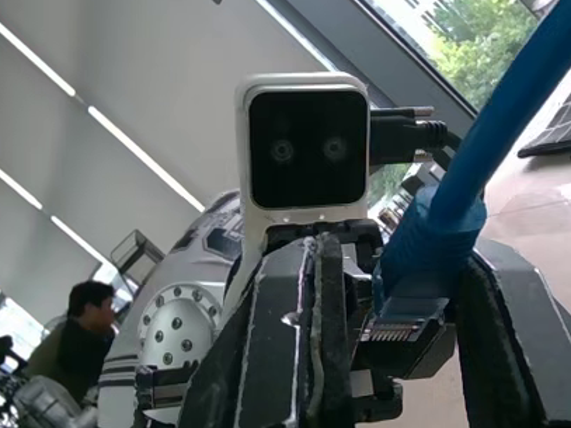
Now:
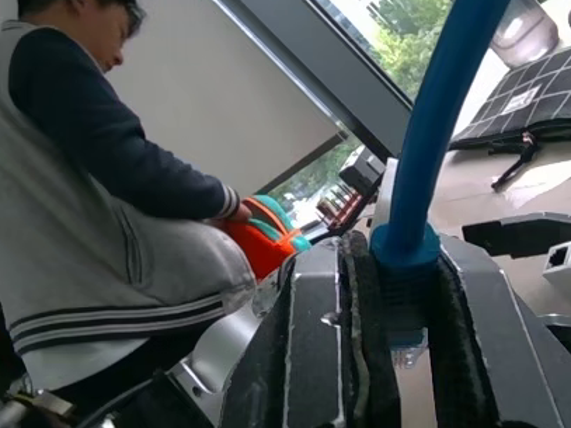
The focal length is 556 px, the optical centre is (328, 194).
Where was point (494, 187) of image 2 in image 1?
out of view
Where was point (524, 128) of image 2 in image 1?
out of view
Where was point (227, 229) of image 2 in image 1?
hidden
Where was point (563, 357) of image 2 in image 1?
on the gripper
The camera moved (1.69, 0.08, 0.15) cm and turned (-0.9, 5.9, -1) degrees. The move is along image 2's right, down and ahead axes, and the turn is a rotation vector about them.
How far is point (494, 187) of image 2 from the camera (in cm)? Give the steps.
Match in image 1: out of view, so can't triangulate
Depth ≈ 47.2 cm
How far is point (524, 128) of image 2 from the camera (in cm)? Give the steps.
Match in image 1: out of view, so can't triangulate
Depth ≈ 47.8 cm
